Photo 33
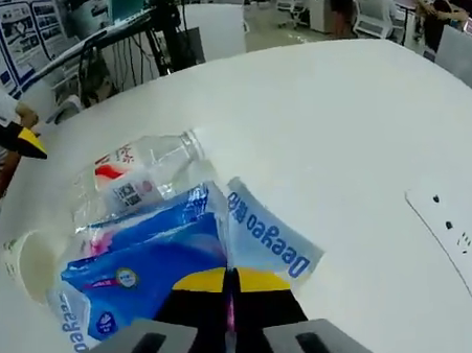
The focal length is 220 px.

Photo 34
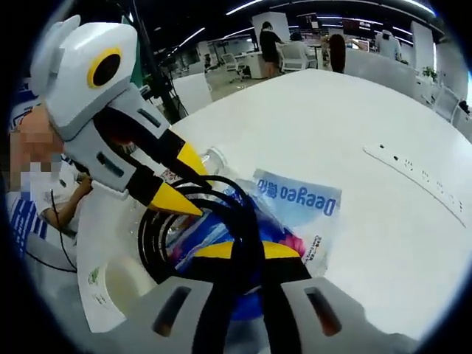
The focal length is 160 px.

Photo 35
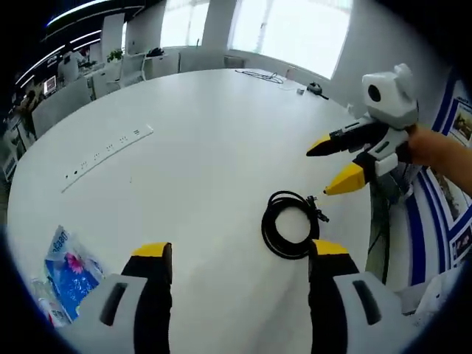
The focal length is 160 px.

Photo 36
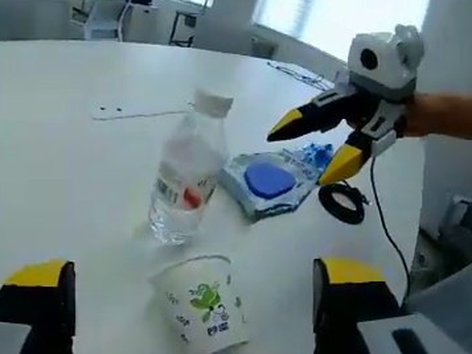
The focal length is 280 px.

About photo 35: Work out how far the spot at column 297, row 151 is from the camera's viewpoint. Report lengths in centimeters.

Around 38.9 cm

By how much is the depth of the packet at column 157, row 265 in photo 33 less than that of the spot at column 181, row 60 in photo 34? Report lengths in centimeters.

378.5 cm

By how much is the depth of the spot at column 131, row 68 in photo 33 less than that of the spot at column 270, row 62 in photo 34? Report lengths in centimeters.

126.9 cm

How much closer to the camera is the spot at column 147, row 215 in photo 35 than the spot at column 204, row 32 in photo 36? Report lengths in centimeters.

263.0 cm

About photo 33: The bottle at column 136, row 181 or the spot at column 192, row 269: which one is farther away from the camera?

The bottle at column 136, row 181

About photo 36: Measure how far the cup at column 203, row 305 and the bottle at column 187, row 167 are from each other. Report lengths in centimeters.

Around 11.9 cm

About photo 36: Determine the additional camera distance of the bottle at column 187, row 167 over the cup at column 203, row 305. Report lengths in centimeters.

Around 4.5 cm

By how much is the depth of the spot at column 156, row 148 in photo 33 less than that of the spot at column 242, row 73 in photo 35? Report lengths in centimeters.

86.7 cm

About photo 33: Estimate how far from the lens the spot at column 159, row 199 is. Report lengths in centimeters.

Around 19.1 cm

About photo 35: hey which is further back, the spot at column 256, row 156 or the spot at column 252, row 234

The spot at column 256, row 156

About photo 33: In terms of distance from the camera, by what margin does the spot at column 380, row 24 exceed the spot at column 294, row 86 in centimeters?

Around 131.2 cm

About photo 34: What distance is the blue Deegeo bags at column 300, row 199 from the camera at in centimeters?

Around 14.0 cm

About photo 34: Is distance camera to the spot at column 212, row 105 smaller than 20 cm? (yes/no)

No

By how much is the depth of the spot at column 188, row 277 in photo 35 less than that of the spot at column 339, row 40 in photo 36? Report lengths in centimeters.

213.8 cm

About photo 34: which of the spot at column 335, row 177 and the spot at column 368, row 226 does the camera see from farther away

The spot at column 335, row 177

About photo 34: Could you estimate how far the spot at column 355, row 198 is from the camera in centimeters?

Around 14.4 cm

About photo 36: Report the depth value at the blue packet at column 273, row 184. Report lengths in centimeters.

Around 46.3 cm

